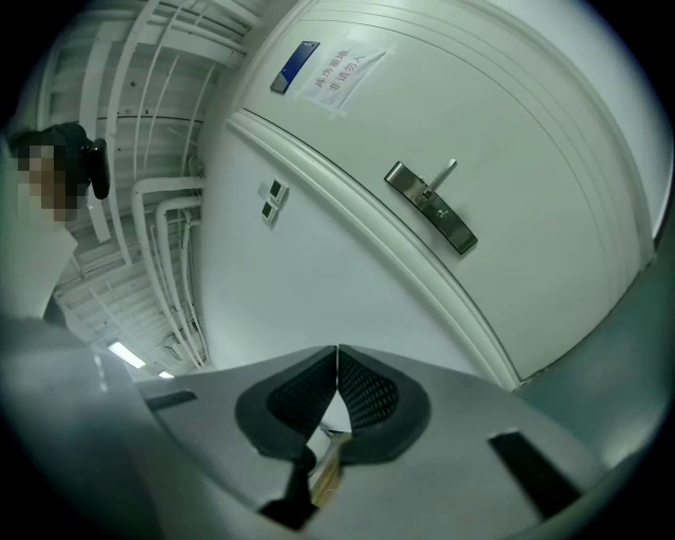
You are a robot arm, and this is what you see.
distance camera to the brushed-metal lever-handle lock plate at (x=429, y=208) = 42 cm.
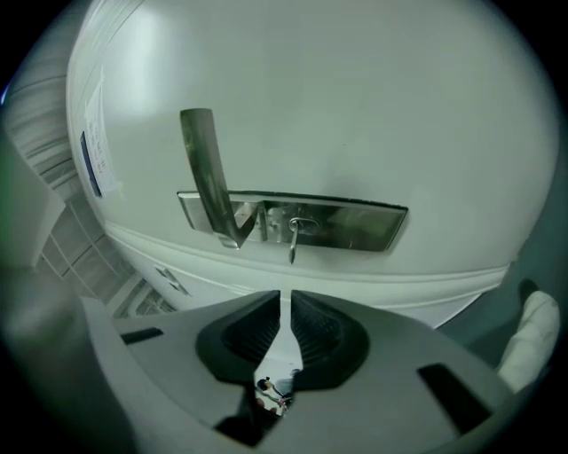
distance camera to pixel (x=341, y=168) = 13 cm.
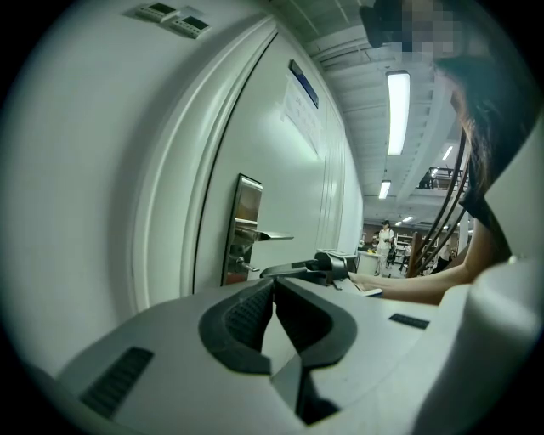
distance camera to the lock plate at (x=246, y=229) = 29 cm.
